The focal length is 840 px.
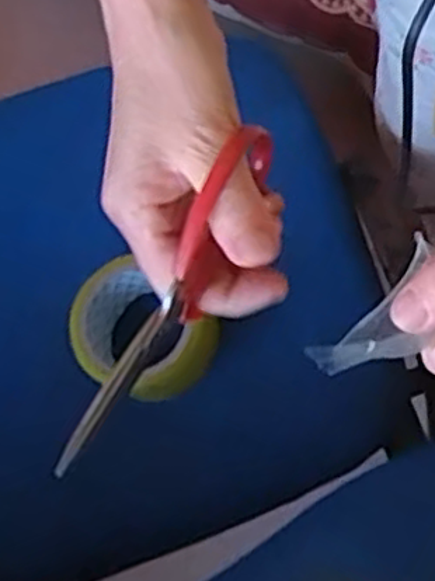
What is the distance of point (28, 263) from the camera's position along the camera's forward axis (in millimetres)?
854

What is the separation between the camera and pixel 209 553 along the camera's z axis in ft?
2.183

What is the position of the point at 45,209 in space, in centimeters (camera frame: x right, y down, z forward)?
(-17.1, -8.3, 86.0)

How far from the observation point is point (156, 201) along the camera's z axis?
33.9 cm

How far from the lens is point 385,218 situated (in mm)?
665

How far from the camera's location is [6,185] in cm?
84.8

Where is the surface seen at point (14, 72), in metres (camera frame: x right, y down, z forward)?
(-0.474, -0.515, 1.974)

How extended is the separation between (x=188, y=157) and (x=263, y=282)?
0.062 m

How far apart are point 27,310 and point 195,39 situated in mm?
556

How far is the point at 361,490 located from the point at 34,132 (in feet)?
1.658

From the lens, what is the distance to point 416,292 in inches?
12.06

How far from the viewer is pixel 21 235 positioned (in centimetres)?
85.2

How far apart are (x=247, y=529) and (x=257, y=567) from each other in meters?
0.129

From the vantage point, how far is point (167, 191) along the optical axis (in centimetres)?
34.0

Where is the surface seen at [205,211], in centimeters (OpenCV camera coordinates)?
(-0.4, -3.0, 31.4)

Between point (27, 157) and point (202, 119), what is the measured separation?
0.571m

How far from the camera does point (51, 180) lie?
867 millimetres
